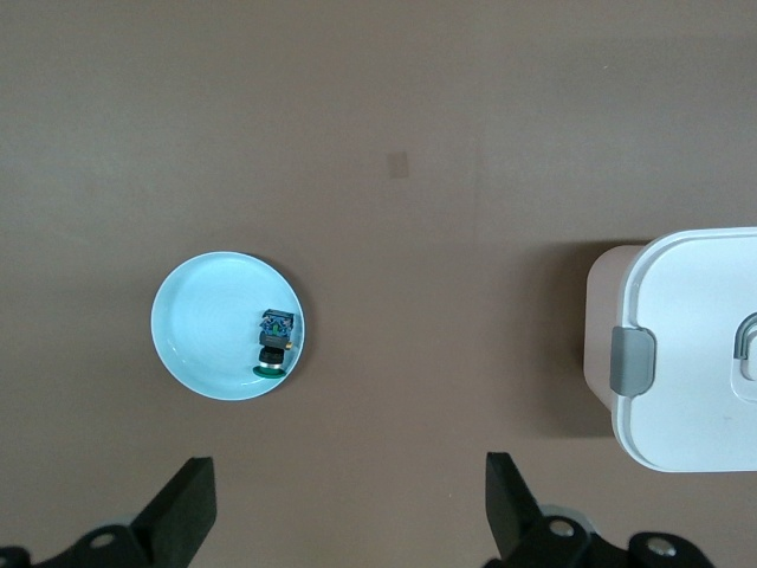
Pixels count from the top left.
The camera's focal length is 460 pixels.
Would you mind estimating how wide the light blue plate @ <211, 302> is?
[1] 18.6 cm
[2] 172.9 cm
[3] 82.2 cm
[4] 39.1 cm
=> 1
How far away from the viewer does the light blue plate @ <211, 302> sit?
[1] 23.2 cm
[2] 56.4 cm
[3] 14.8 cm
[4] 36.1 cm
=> 2
